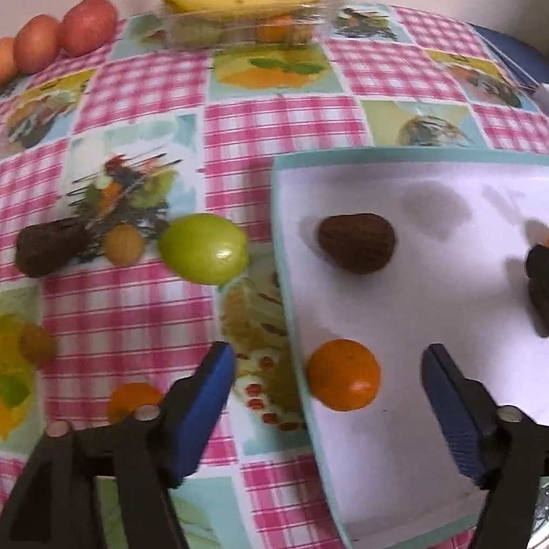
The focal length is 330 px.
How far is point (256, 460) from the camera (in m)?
0.150
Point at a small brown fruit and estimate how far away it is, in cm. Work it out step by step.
Location: (359, 242)
Endpoints: (318, 243), (395, 243)
Size in pixels = 395 - 318 = 77 px
True size: about 4.3 cm
Distance from the camera = focal length * true size / size in pixels = 330 * 4.3 / 77 = 18.4 cm
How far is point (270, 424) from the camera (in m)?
0.159
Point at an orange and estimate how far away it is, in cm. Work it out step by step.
Location: (344, 373)
Endpoints: (307, 375), (380, 375)
Size in pixels = 380 - 307 = 73 px
True size: about 3.5 cm
Distance from the camera = focal length * true size / size in pixels = 330 * 3.5 / 73 = 15.8 cm
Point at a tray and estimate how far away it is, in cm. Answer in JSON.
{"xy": [467, 213], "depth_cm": 23.2}
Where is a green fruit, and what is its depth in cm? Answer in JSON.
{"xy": [204, 247], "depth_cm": 16.0}
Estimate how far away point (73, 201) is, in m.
0.191
